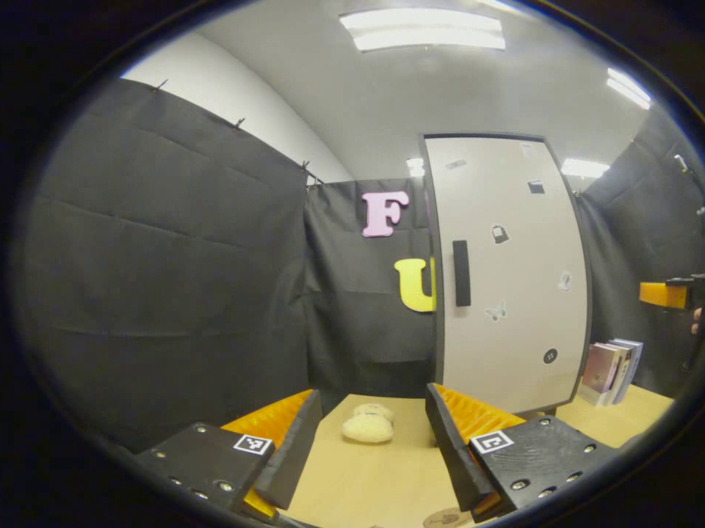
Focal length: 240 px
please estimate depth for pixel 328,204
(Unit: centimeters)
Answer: 146.0
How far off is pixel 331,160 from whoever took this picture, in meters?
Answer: 2.730
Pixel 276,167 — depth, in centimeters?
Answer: 123.8
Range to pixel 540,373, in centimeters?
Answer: 33.1
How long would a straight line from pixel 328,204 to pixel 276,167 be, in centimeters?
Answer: 43.1
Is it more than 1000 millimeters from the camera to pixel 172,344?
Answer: no
